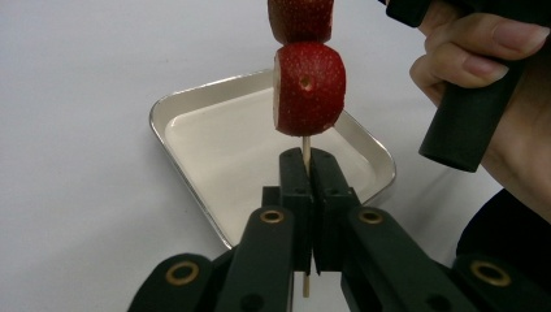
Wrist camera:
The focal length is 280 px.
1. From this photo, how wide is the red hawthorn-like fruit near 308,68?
approx. 2.2 centimetres
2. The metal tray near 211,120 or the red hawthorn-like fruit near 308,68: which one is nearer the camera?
the red hawthorn-like fruit
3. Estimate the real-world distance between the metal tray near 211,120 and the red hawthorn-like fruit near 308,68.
approx. 16.1 centimetres
